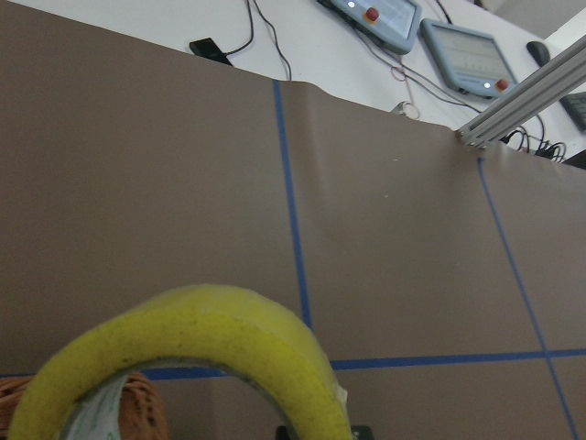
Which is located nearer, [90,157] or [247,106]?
[90,157]

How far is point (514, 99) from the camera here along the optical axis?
0.651m

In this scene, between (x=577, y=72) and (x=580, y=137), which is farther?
(x=580, y=137)

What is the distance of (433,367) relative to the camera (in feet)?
1.641

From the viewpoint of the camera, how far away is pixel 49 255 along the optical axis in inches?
14.91

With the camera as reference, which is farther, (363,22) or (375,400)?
(363,22)

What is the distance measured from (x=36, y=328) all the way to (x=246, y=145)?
295 millimetres

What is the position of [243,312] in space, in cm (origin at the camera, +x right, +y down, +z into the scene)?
(-1.5, 2.7, 12.6)

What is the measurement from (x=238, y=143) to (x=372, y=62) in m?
0.473

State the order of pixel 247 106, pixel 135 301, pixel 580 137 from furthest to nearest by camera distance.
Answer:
pixel 580 137, pixel 247 106, pixel 135 301

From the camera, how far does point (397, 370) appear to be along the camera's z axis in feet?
1.569

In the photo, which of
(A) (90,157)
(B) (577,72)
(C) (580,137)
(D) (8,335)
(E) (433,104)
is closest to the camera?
(D) (8,335)

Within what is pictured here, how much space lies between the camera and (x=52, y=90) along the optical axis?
1.464 ft

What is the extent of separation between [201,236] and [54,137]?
0.176 meters

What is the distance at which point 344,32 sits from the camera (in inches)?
34.57

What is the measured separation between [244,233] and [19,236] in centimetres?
21.0

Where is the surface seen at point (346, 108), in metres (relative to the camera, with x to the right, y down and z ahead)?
(0.079, -0.168, 0.630)

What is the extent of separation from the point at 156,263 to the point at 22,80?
0.238m

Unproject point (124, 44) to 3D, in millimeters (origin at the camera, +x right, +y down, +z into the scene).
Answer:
(-204, -214, 512)

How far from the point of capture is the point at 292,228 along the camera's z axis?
1.636ft

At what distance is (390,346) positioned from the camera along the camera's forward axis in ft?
1.599

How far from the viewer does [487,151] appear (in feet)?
2.428

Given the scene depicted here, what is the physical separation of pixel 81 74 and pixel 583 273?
793 millimetres
